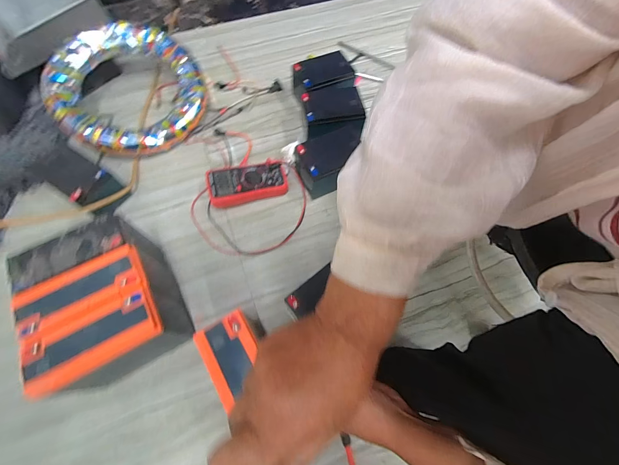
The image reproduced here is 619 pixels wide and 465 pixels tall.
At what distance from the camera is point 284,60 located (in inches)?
37.37

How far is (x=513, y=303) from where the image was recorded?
62.4cm

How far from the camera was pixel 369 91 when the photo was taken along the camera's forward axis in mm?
905

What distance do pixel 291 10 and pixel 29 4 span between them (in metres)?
0.851

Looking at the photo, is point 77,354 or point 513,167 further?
point 77,354

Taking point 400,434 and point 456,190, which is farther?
point 400,434

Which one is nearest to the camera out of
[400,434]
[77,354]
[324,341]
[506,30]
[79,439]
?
[506,30]

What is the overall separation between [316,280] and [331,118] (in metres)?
0.416

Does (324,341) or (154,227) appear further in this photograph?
(154,227)

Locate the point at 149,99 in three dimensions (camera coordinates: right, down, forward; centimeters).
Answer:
(-49.5, -41.3, 87.3)

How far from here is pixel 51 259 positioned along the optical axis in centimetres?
47.0

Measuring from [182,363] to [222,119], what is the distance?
65.8cm

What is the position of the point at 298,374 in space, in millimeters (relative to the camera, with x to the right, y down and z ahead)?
(-7, 96, 191)

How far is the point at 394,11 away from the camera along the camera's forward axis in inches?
42.13

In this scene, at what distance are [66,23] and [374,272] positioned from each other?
3.505ft

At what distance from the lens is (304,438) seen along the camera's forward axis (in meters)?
0.177

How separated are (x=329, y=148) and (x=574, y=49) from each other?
54.0 cm

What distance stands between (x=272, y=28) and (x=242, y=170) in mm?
666

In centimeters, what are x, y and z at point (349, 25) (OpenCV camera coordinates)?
(14.7, -76.0, 103.3)

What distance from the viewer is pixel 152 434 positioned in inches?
20.76

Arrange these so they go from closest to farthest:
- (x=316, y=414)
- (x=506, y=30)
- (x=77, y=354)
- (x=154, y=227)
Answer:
(x=506, y=30) → (x=316, y=414) → (x=77, y=354) → (x=154, y=227)

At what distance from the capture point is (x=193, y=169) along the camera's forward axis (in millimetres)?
769

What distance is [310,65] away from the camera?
2.574ft
